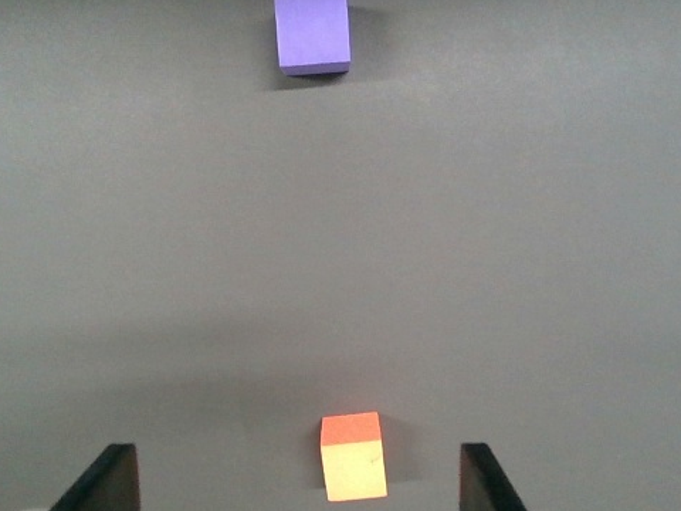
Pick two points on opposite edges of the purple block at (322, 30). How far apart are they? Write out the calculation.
Actual span: about 6.1 cm
Opposite edges: (276, 34), (348, 29)
Span in the image = sqrt((348 - 276)^2 + (34 - 29)^2) = 72 px
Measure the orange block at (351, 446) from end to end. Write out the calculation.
Actual span: about 8.5 cm
Opposite edges: (348, 414), (357, 499)
Span in the image = sqrt((357 - 348)^2 + (499 - 414)^2) = 85 px
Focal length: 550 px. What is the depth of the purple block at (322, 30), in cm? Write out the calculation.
Distance = focal length * actual span / span in the image = 550 * 6.1 / 72 = 46.6 cm
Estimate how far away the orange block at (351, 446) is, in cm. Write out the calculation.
Distance = focal length * actual span / span in the image = 550 * 8.5 / 85 = 55.0 cm
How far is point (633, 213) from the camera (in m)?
0.540
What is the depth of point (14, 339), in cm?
58.5
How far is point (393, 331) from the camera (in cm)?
57.1
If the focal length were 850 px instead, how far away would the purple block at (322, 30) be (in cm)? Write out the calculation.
Distance = focal length * actual span / span in the image = 850 * 6.1 / 72 = 72.0 cm
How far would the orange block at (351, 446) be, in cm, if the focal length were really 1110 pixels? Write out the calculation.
Distance = focal length * actual span / span in the image = 1110 * 8.5 / 85 = 111.0 cm
